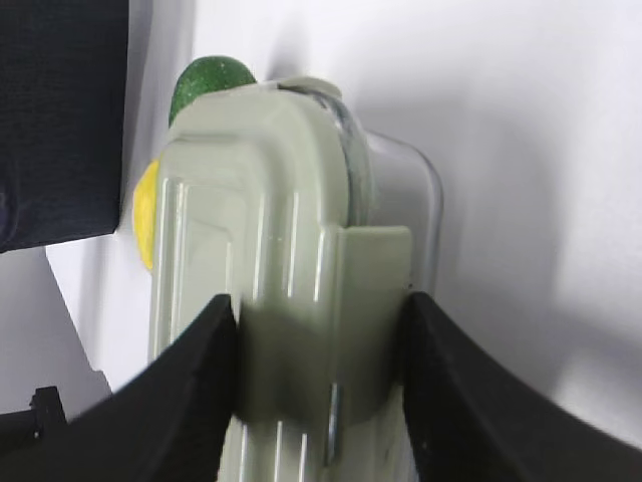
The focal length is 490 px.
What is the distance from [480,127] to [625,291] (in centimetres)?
5.4

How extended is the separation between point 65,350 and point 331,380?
3.329 ft

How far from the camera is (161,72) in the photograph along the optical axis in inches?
13.30

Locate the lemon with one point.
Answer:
[146, 215]

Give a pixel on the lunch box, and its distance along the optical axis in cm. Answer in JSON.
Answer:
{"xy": [272, 201], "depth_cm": 10.1}

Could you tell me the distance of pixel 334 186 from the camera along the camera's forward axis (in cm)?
9.5

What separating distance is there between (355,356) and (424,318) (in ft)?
0.05

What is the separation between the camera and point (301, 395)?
98 mm

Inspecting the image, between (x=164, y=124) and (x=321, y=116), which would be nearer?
(x=321, y=116)

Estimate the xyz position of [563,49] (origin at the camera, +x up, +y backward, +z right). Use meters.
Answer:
(0.040, -0.114, 0.055)

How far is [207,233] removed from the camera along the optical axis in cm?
12.9

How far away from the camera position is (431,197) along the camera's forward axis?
14.2cm

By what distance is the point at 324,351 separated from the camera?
9.4 centimetres

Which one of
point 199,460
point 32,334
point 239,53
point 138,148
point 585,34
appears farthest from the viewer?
point 32,334

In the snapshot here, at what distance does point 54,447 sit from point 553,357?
4.13 inches

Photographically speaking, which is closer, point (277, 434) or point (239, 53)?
point (277, 434)

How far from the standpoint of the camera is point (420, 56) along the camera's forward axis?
15.0 cm

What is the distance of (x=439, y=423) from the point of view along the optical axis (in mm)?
86

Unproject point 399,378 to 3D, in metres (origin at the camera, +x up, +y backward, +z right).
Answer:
(-0.034, -0.108, 0.017)
